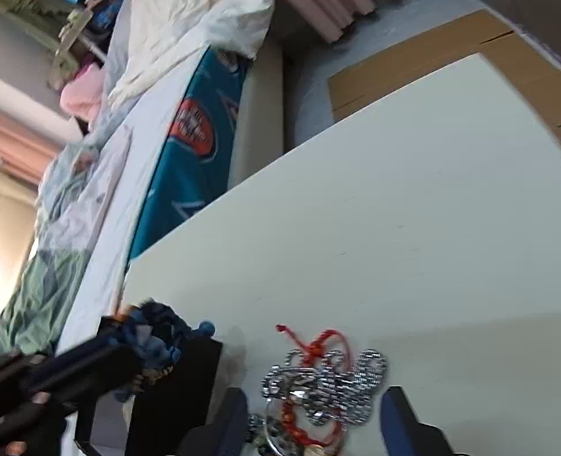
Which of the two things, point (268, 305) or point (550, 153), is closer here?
point (550, 153)

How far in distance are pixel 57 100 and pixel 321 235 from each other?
2323 mm

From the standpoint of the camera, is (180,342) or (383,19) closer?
(180,342)

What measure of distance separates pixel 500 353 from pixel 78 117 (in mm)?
2159

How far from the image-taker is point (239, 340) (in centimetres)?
22.9

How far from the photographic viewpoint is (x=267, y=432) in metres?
0.175

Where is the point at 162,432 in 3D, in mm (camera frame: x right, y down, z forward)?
(-78, 123, 185)

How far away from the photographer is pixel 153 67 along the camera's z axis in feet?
3.640

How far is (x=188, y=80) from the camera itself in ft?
2.604

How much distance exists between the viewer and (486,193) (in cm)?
16.1

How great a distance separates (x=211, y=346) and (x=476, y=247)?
179 mm

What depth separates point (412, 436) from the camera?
74mm

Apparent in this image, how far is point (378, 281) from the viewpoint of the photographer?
18.0 cm

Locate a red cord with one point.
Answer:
[316, 343]

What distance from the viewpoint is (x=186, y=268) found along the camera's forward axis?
32.1 centimetres

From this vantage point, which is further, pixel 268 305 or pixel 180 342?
pixel 268 305

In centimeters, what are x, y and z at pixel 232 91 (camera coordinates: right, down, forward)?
(-13.5, -38.7, 93.8)

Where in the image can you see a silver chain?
(333, 383)

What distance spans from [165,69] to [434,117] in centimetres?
108.0
